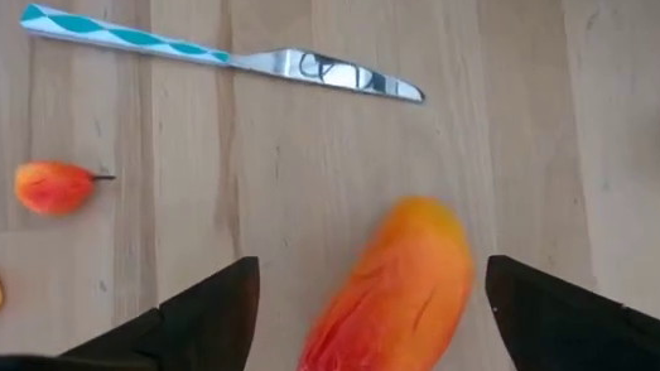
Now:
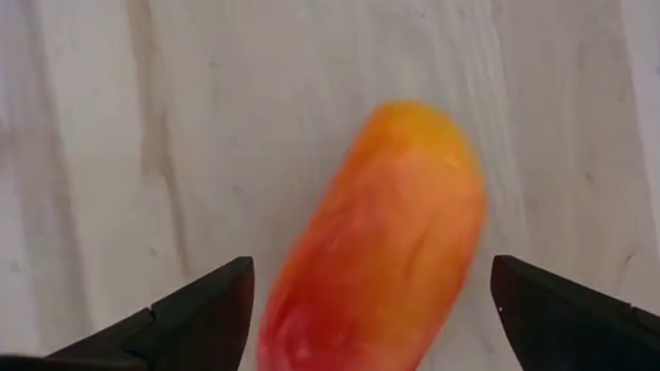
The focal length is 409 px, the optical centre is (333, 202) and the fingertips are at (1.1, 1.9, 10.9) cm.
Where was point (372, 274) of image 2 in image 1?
[391, 321]
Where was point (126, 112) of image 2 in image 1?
[208, 178]
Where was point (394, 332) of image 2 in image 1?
[403, 362]
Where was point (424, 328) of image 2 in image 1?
[425, 361]
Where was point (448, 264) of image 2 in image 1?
[445, 318]
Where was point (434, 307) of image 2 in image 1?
[433, 347]
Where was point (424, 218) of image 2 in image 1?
[431, 285]
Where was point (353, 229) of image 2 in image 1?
[380, 289]
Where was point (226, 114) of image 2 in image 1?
[283, 187]
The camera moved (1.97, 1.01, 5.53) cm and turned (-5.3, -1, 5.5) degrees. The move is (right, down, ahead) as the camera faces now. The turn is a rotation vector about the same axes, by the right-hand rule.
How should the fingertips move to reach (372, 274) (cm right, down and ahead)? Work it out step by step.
Match in image 1: (391, 321)
Lens distortion: small
With the camera's turn undone = (391, 321) rotated by (5.3, 1, -5.5) degrees = (406, 275)
Shift in x = 406 - 372 = 34 px
Pixels from centre = 406 - 333 = 73 px
Depth = (focal length × move right - pixels from centre × move ahead) / shift = (409 × 1.97 - 73 × 5.53) / 34 = (805.73 - 403.69) / 34 = 402.04 / 34 = 11.8 cm
Right of the camera = (x - centre x) × depth / focal length = (372 - 333) × 11.8 / 409 = 1.1 cm
Down from the camera = (y - centre y) × depth / focal length = (274 - 202) × 11.8 / 409 = 2.1 cm
From the fingertips = (right, down, depth) - fingertips = (1.1, 2.1, 11.8) - (1.1, 1.9, 10.9) = (0.0, 0.2, 0.9) cm
If I closed now, would that point be between the fingertips? maybe
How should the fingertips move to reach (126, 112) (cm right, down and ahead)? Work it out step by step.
Match in image 1: (208, 178)
Lens distortion: small
With the camera's turn undone = (208, 178) rotated by (5.3, 1, -5.5) degrees = (211, 152)
Shift in x = 211 - 126 = 85 px
Pixels from centre = 211 - 333 = -122 px
Depth = (focal length × move right - pixels from centre × move ahead) / shift = (409 × 1.97 - (-122) × 5.53) / 85 = (805.73 - (-674.66)) / 85 = 1480.39 / 85 = 17.4 cm
Right of the camera = (x - centre x) × depth / focal length = (126 - 333) × 17.4 / 409 = -8.8 cm
Down from the camera = (y - centre y) × depth / focal length = (112 - 202) × 17.4 / 409 = -3.8 cm
From the fingertips = (right, down, depth) - fingertips = (-8.8, -3.8, 17.4) - (1.1, 1.9, 10.9) = (-9.9, -5.7, 6.5) cm
If I closed now, would that point be between the fingertips? no
